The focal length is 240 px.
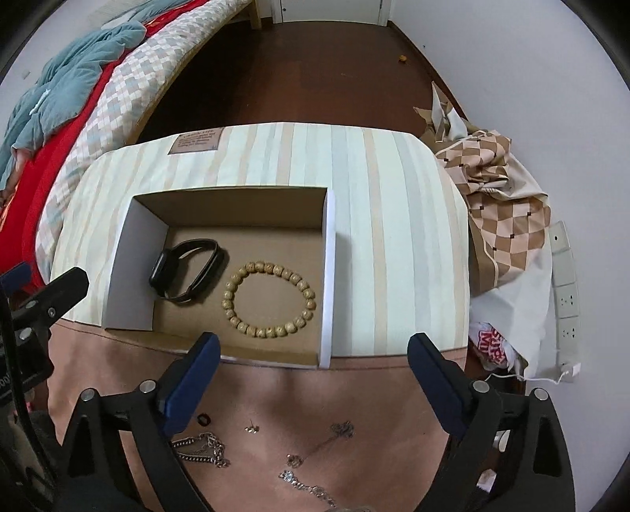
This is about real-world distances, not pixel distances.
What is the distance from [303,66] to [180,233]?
127.1 cm

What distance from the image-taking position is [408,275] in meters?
0.218

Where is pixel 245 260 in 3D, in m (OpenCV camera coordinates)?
(-0.064, -0.007, 0.222)

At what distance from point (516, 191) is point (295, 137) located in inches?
22.11

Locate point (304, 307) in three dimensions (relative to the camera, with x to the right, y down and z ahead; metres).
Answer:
(-0.008, 0.035, 0.212)

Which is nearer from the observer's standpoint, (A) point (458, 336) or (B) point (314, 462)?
(B) point (314, 462)

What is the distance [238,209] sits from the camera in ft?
0.647

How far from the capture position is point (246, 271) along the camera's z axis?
21.7cm

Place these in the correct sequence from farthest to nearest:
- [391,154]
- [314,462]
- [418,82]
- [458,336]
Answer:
[418,82], [391,154], [458,336], [314,462]

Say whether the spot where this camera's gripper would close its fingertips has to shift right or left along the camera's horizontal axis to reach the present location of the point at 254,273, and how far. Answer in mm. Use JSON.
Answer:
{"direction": "left", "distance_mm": 55}

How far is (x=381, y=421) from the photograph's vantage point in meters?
0.185

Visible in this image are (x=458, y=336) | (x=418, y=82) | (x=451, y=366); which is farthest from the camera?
(x=418, y=82)

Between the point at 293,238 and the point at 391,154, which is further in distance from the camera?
the point at 391,154

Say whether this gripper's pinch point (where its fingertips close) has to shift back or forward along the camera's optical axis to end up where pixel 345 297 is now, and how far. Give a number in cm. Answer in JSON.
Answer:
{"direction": "forward", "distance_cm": 8.6}

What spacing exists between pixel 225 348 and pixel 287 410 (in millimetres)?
79

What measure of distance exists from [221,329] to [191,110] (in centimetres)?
116.2

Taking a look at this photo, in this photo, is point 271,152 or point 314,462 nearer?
point 314,462

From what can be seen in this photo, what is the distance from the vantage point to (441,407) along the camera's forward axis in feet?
0.232

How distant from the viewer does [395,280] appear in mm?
218

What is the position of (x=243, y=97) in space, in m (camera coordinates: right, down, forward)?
(-0.327, -0.790, 0.891)

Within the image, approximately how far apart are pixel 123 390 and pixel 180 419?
228 mm

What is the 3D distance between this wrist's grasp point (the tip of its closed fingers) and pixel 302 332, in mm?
81

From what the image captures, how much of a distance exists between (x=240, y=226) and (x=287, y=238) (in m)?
0.050

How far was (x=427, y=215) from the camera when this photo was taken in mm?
230

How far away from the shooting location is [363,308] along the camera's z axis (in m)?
0.212

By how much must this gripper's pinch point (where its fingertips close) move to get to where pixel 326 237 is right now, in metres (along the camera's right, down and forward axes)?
(0.007, -0.055, 0.024)

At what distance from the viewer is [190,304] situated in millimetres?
212
